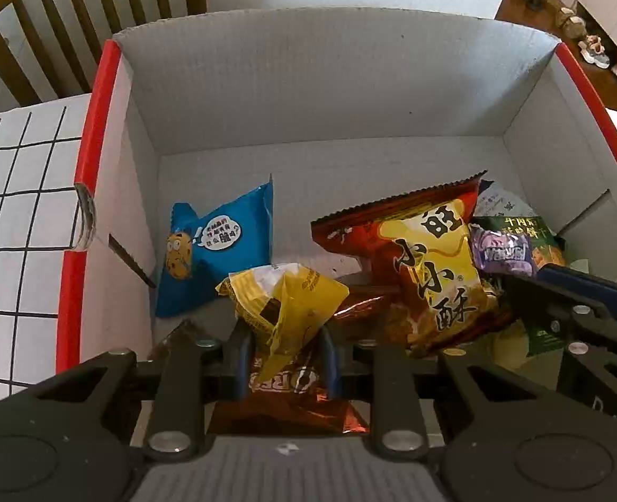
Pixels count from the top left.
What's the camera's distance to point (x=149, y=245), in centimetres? 22.0 centimetres
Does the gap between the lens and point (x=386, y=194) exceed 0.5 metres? No
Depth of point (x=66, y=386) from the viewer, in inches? 2.9 inches
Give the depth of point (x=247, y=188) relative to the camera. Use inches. 10.2 inches
